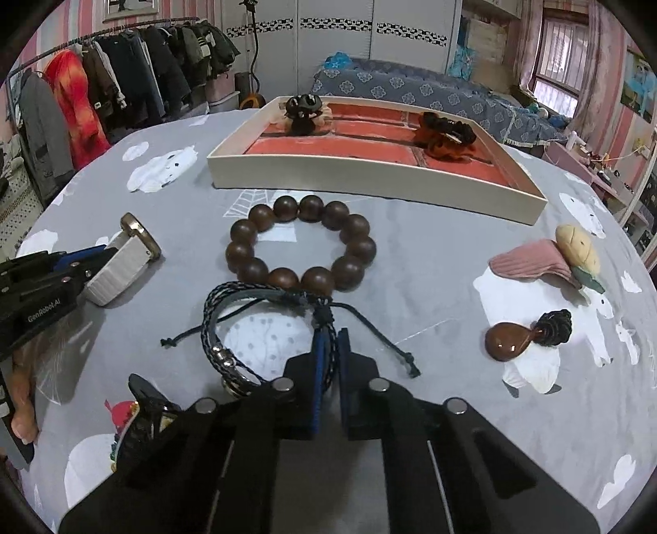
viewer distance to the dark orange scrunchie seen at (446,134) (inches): 9.4
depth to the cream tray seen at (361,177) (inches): 7.6
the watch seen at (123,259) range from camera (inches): 4.9
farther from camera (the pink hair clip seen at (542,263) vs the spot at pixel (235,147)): spot at pixel (235,147)
